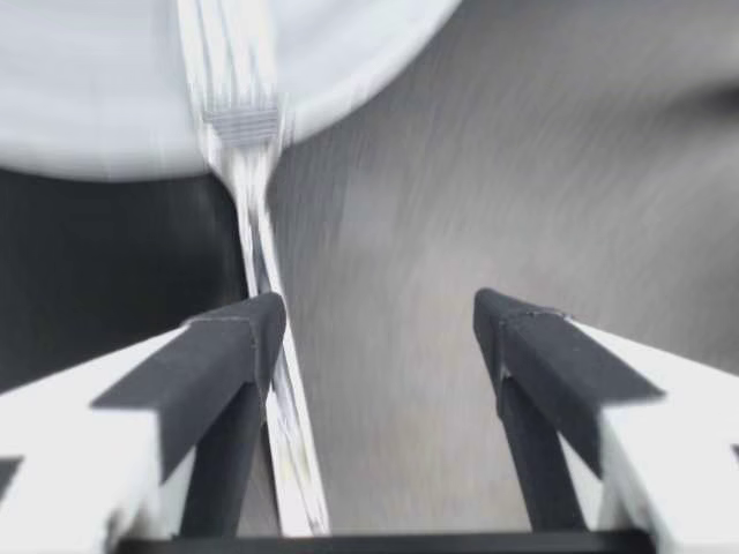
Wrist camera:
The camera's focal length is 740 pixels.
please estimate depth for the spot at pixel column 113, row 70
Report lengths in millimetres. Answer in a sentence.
The camera is separated from the spot at pixel column 113, row 70 by 201 millimetres.
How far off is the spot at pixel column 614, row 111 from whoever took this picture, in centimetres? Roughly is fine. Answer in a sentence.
The camera is separated from the spot at pixel column 614, row 111 by 25 centimetres.
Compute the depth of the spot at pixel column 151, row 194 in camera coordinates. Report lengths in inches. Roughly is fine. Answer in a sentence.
The spot at pixel column 151, row 194 has a depth from the camera of 8 inches.
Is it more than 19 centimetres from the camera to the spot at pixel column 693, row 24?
Yep
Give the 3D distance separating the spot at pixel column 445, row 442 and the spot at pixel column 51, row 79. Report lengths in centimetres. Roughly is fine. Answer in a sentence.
As the crow flies, the spot at pixel column 445, row 442 to the spot at pixel column 51, row 79 is 16 centimetres.
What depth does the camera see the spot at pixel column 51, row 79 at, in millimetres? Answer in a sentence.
The distance between the lens and the spot at pixel column 51, row 79 is 195 millimetres.
